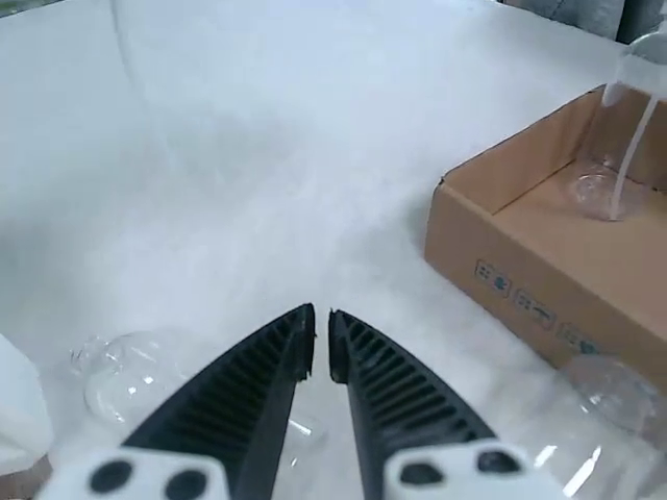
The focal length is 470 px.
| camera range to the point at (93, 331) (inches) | 9 |
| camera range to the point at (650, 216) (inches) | 12 |
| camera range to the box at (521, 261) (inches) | 9 |
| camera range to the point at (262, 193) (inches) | 12 |
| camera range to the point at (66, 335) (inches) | 9 |
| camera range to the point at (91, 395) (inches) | 8 |
